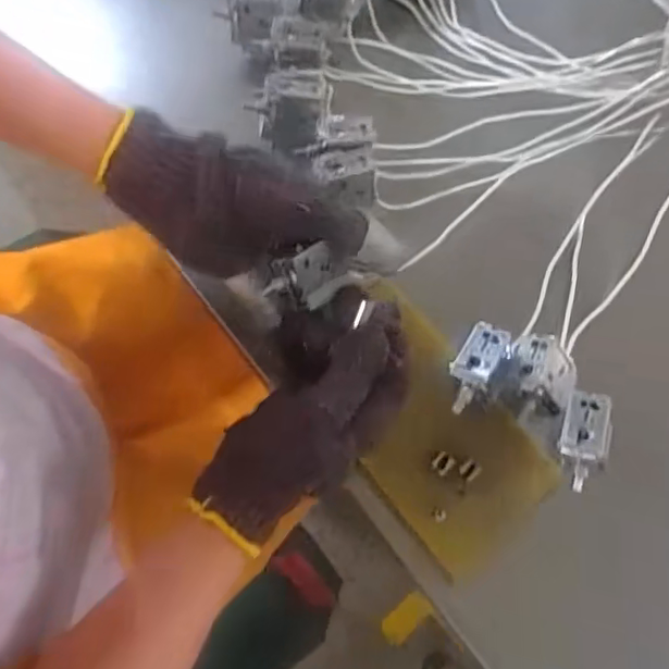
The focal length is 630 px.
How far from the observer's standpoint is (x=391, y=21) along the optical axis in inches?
21.50

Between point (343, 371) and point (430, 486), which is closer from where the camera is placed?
point (343, 371)

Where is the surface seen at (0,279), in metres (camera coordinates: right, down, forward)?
(-0.265, -0.044, 0.485)

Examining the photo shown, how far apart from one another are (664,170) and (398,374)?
0.324 m

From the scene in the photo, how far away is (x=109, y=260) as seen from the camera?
0.529 metres

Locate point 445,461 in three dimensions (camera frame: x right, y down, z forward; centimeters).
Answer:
(6.9, 7.9, 40.1)

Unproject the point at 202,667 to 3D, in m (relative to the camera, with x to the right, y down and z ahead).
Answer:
(-0.229, 0.573, 1.104)

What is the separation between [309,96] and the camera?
16.84 inches

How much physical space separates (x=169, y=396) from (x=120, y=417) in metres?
0.049

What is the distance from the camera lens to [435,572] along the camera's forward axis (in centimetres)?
39.2

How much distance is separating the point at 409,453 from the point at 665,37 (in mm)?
321

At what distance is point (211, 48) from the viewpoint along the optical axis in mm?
661

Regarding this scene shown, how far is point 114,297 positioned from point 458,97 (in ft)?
1.085

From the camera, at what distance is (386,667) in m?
1.185

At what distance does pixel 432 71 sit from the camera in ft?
1.658

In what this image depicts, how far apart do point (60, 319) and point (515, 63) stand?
1.372 ft

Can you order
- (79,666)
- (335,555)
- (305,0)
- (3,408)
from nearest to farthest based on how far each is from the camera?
(79,666) → (3,408) → (305,0) → (335,555)

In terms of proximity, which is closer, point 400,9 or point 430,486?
point 430,486

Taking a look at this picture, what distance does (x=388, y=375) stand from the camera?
14.23 inches

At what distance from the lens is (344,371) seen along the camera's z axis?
35.0 cm

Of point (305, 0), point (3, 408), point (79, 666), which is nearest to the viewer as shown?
point (79, 666)

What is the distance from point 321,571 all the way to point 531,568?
30.97 inches
